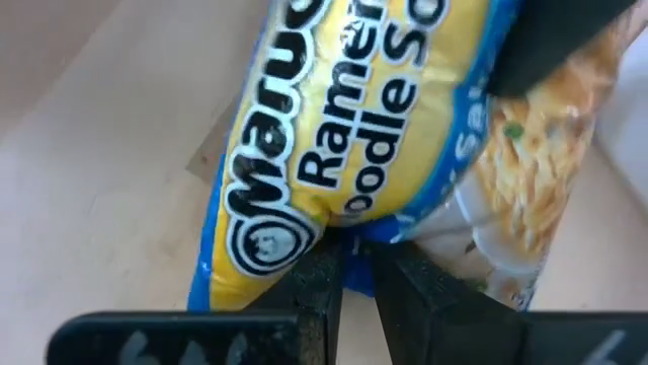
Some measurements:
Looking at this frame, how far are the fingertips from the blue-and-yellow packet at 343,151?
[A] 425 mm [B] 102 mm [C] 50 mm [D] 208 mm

C

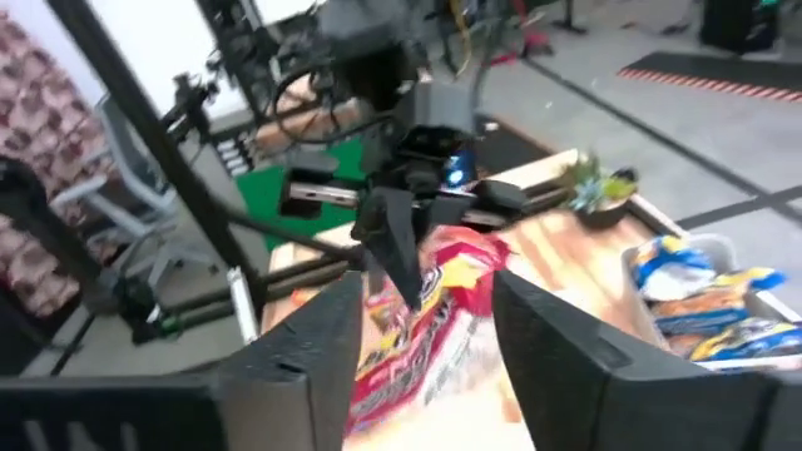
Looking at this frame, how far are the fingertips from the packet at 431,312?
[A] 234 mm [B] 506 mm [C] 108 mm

C

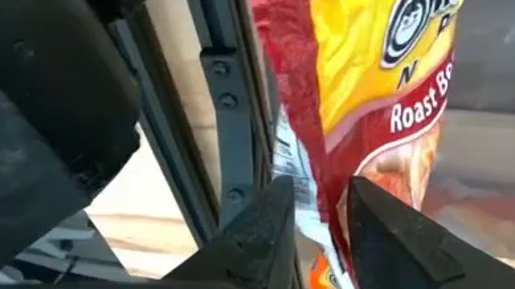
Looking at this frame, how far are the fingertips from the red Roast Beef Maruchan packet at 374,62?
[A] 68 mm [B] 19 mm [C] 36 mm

C

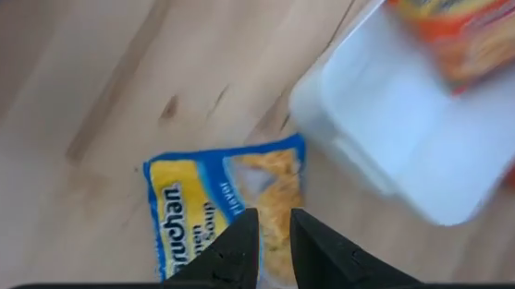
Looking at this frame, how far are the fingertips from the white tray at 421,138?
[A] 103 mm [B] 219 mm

B

